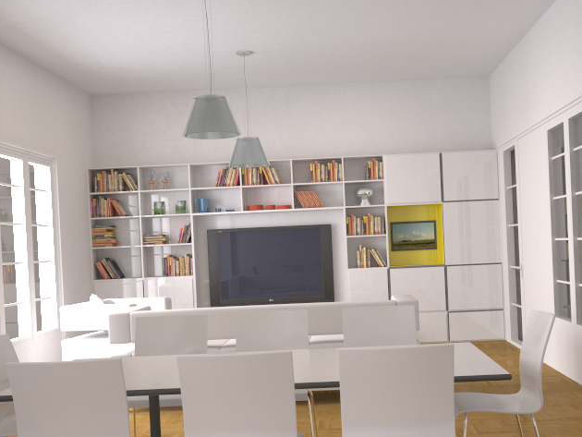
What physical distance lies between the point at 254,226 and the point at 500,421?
5.72 meters

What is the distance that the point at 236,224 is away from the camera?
11045 mm

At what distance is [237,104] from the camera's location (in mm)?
11186

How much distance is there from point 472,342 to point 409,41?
397 cm

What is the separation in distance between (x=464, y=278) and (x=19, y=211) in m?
5.46

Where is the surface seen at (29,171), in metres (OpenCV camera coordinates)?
(-2.82, -0.50, 9.04)

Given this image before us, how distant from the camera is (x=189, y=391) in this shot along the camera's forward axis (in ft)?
11.1

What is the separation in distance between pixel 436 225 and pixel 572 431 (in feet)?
18.4

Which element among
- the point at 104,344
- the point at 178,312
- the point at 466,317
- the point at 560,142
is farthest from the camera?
the point at 466,317

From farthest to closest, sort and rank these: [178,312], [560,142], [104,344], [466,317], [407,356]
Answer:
[466,317], [104,344], [560,142], [178,312], [407,356]

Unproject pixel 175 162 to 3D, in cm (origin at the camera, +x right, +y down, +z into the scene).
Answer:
(-156, -76, 1122)

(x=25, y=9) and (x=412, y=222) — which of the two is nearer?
(x=25, y=9)

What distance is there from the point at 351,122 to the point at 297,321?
6.11m

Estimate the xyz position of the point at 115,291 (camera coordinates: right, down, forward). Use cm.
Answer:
(-229, 96, 1083)

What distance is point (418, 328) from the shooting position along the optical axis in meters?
6.79

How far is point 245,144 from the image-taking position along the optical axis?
8.97 metres

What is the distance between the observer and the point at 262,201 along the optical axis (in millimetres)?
11030

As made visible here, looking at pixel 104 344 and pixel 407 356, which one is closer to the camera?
pixel 407 356

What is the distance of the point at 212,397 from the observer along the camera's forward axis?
337 centimetres

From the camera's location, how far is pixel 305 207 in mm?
10755

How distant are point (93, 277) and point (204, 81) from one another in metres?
2.94

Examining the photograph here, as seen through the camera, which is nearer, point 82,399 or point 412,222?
point 82,399

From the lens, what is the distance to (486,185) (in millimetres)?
10550
